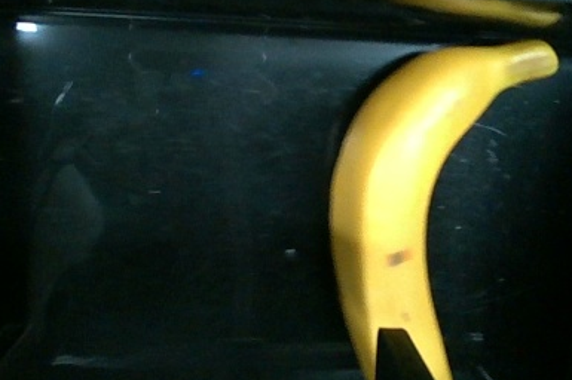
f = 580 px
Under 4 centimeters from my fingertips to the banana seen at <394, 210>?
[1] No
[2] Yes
1
